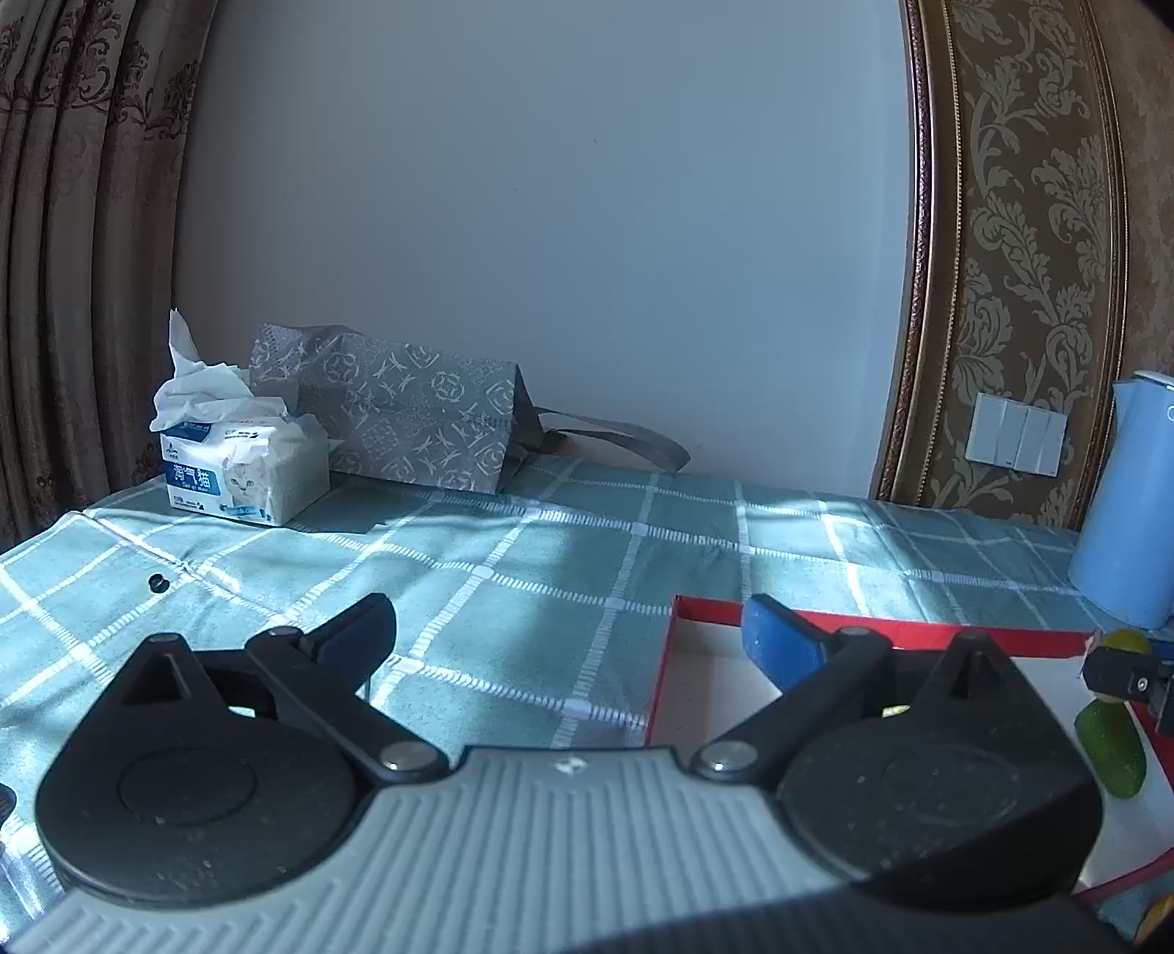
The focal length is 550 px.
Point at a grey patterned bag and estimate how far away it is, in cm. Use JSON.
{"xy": [412, 412], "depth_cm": 48.1}
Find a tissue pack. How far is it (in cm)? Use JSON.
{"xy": [243, 470], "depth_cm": 36.5}
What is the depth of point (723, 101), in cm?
58.4
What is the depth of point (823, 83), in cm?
53.5
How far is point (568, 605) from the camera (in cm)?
33.3
